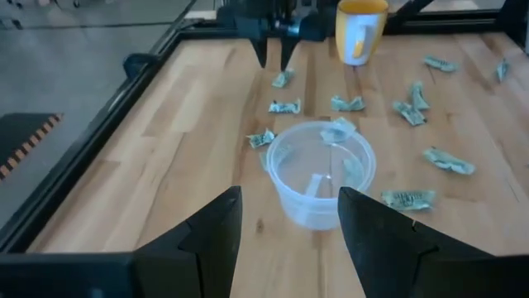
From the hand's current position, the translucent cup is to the right.
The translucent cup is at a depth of thirty-six centimetres.
